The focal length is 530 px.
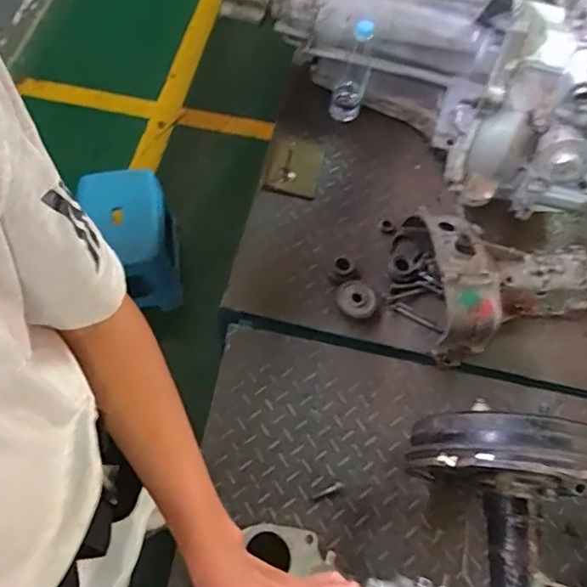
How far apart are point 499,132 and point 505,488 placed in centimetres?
50.6

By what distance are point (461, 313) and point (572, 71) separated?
0.380 meters

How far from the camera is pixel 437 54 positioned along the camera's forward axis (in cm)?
102.3

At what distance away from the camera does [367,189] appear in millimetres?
1079

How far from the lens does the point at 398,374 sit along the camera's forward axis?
0.923m

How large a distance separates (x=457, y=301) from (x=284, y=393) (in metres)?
0.317

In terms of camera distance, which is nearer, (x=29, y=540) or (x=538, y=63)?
(x=29, y=540)

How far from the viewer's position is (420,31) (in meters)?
1.003

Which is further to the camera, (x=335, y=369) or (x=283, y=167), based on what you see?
(x=283, y=167)

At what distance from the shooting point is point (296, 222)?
1.021 meters

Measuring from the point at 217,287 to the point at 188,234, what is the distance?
226mm

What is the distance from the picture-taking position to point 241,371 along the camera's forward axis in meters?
0.896

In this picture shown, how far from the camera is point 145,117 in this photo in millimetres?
1926

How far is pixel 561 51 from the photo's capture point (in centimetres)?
75.8

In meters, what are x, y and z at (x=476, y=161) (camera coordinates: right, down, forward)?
(0.296, -0.216, 0.867)

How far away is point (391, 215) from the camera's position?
1046 mm

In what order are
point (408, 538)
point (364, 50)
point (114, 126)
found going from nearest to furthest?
point (408, 538) → point (364, 50) → point (114, 126)

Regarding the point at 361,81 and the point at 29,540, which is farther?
the point at 361,81

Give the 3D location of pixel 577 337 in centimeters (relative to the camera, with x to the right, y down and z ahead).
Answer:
(50.5, 7.6, 98.6)

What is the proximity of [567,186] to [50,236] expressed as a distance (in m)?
0.806

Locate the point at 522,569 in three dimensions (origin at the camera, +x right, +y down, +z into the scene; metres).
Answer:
(0.274, 0.332, 0.680)

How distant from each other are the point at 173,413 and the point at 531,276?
27.24 inches

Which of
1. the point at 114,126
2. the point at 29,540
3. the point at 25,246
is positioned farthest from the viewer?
the point at 114,126
